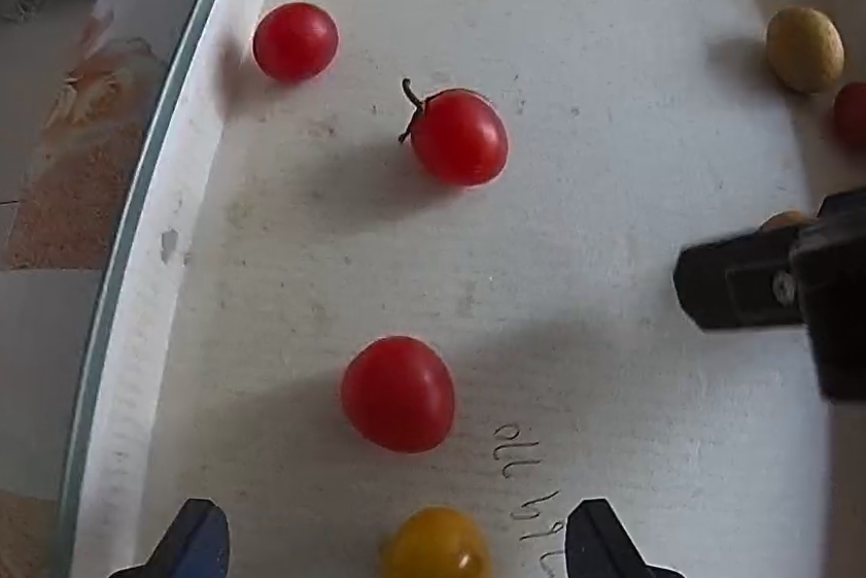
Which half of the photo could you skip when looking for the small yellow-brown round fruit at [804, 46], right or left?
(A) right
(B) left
B
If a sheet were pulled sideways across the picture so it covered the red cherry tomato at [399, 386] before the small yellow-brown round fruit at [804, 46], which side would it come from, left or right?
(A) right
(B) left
B
